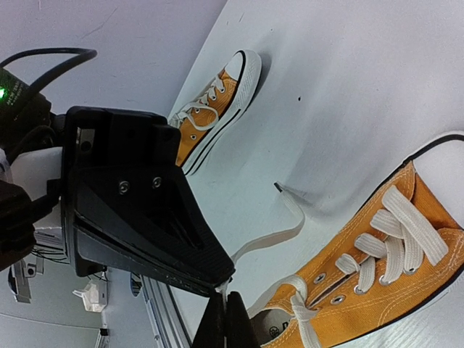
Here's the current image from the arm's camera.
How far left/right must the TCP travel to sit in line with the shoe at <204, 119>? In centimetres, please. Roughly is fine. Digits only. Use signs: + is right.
-3
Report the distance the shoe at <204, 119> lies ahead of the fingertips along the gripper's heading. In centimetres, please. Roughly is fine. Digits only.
30
